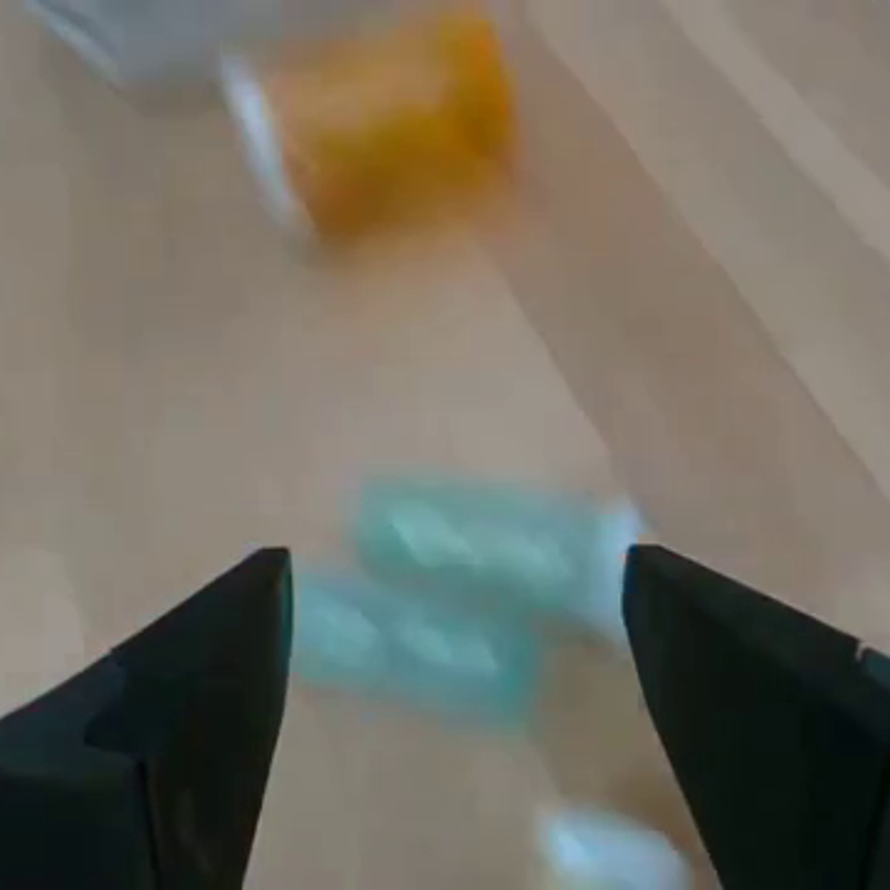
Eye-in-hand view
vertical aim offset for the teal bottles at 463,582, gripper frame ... down 40 mm
